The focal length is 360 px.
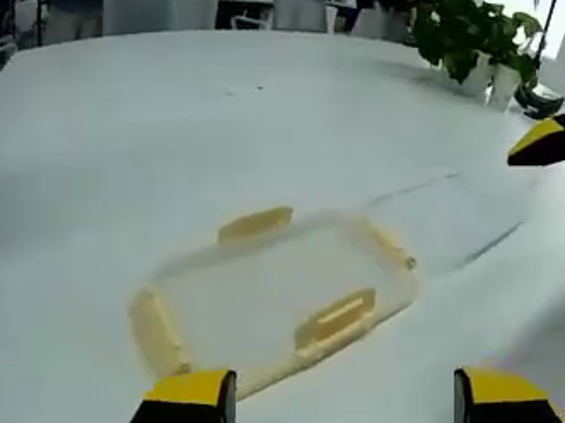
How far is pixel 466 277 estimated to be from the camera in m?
0.270

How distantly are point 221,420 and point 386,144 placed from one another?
436 mm

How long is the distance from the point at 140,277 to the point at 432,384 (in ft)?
0.666

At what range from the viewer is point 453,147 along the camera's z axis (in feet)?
1.634

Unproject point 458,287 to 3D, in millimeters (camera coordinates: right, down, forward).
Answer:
(137, 62, 259)

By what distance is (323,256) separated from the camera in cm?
27.5

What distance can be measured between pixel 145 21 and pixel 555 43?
579.8cm

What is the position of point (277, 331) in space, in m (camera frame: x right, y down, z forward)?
(-0.005, 0.074, 0.216)

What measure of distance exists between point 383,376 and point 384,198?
199 millimetres

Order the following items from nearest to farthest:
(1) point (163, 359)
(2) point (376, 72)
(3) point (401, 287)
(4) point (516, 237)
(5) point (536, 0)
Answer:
(1) point (163, 359), (3) point (401, 287), (4) point (516, 237), (2) point (376, 72), (5) point (536, 0)

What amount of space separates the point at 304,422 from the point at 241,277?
0.110 m

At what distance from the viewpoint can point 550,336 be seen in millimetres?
217

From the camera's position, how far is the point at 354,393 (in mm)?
185

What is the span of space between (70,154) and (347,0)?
17.038 ft

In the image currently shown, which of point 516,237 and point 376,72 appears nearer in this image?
point 516,237

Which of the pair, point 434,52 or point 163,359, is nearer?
point 163,359

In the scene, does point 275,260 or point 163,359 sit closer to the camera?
point 163,359

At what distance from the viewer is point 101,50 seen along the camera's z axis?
75.4 centimetres

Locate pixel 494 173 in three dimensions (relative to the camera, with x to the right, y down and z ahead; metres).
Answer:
(0.296, -0.055, 0.447)

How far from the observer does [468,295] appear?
25.3 cm

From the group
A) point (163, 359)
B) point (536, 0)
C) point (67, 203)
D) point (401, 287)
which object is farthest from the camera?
point (536, 0)

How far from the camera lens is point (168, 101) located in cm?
49.8

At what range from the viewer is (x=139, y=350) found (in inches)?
7.54
